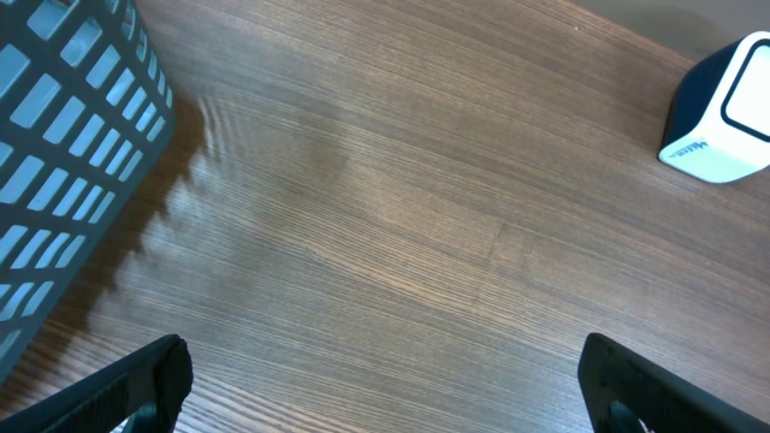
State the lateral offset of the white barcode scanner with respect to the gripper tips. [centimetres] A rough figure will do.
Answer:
32 cm right
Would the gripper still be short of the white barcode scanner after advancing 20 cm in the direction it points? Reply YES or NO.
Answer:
YES
